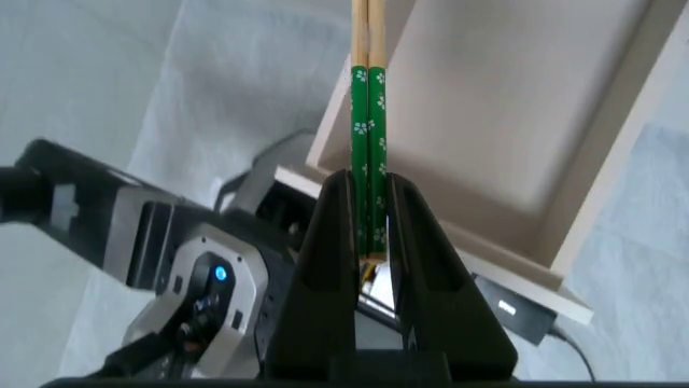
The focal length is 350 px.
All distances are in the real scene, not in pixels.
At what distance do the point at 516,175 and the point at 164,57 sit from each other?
3.704 ft

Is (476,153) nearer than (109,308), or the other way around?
(476,153)

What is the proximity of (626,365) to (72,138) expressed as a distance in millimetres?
1544

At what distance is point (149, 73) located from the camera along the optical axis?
113.5 centimetres

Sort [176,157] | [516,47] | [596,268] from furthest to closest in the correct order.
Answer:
[176,157] → [596,268] → [516,47]

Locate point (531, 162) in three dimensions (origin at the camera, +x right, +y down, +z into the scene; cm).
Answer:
(28.5, -4.7, 53.3)

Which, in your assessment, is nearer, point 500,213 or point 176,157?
point 500,213

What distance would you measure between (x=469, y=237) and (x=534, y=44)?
30.6 centimetres

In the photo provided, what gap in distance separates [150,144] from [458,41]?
1.06 m

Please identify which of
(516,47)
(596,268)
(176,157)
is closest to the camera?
(516,47)

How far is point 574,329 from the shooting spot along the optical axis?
32.10 inches

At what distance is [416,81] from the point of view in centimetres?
58.5

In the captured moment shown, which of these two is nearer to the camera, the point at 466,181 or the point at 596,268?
the point at 466,181

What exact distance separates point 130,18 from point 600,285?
142.3 cm

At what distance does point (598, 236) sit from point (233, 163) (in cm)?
99.2

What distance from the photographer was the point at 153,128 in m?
1.19

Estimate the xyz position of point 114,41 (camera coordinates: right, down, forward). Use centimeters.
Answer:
(-66.1, -43.9, 101.5)

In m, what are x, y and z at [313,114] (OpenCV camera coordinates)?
(-0.083, -0.221, 1.001)

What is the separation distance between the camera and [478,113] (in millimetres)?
555

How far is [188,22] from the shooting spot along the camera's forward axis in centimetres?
112.2

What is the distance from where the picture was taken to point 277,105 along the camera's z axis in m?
1.03

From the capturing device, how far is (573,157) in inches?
19.99

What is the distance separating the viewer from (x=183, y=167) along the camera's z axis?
115.9 cm
